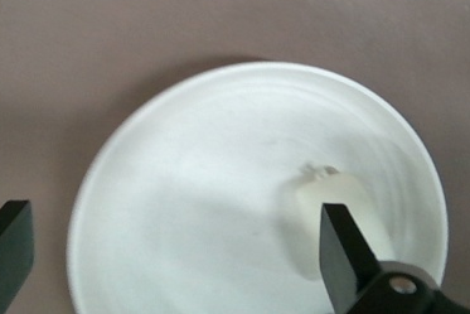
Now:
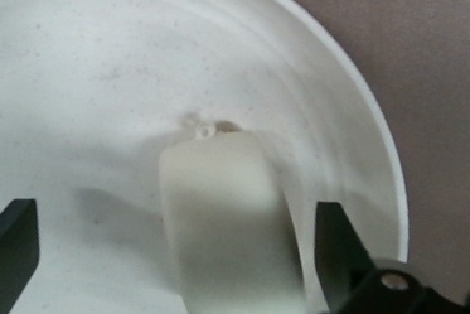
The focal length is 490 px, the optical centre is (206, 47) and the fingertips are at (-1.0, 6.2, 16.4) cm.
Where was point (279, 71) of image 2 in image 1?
[369, 140]
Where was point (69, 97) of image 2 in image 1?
[245, 156]
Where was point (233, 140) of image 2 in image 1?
[338, 180]
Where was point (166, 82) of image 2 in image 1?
[302, 146]
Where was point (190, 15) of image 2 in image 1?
[320, 107]
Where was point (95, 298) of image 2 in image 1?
[248, 285]
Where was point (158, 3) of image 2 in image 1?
[301, 100]
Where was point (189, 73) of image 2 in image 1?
[316, 141]
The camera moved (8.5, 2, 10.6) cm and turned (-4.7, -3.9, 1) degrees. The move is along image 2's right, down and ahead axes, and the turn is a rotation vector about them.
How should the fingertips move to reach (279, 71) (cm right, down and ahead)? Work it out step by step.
Same point in image 1: (369, 140)
Lens distortion: small
Corrected for the turn = (369, 140) rotated by (4.7, 3.9, -1) degrees = (406, 98)
Parallax in x = 406 - 279 = 127 px
Pixels from centre = 406 - 206 = 200 px
Depth = (focal length × move right - pixels from centre × move ahead) / parallax = (490 × 8.5 - 200 × 10.6) / 127 = (4165 - 2120) / 127 = 2045 / 127 = 16.1 cm
Right of the camera = (x - centre x) × depth / focal length = (279 - 206) × 16.1 / 490 = 2.4 cm
Down from the camera = (y - centre y) × depth / focal length = (71 - 47) × 16.1 / 490 = 0.8 cm
Offset = (right, down, depth) - fingertips = (2.4, 0.8, 16.1) - (-1.0, 6.2, 16.4) = (3.4, -5.4, -0.3) cm
Is that point where the fingertips would close? no
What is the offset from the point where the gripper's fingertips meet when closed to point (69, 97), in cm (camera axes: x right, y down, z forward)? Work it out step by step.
Same point in image 1: (245, 156)
Lens distortion: small
Corrected for the turn = (245, 156) rotated by (4.7, 3.9, -1) degrees = (280, 114)
Parallax in x = 280 - 69 = 211 px
Pixels from centre = 280 - 206 = 74 px
Depth = (focal length × move right - pixels from centre × move ahead) / parallax = (490 × 8.5 - 74 × 10.6) / 211 = (4165 - 784.4) / 211 = 3380.6 / 211 = 16.0 cm
Right of the camera = (x - centre x) × depth / focal length = (69 - 206) × 16.0 / 490 = -4.5 cm
Down from the camera = (y - centre y) × depth / focal length = (97 - 47) × 16.0 / 490 = 1.6 cm
Offset = (right, down, depth) - fingertips = (-4.5, 1.6, 16.0) - (-1.0, 6.2, 16.4) = (-3.5, -4.6, -0.4) cm
Is that point where the fingertips would close? no
